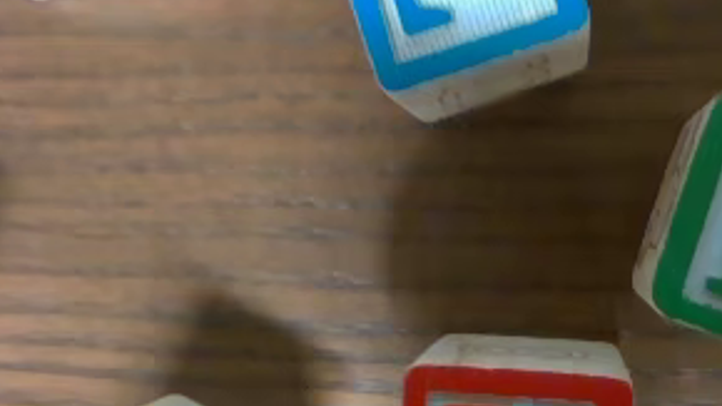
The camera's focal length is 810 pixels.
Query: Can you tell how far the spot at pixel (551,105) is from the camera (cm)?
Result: 13.3 centimetres.
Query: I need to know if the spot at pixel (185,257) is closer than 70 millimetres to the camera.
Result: No.
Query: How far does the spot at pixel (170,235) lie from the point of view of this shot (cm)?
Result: 15.0 centimetres.
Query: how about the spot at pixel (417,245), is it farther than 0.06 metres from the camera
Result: Yes.
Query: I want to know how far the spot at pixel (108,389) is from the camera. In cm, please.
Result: 15.2 centimetres.
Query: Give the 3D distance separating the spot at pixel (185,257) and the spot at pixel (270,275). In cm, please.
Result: 1.6 centimetres.
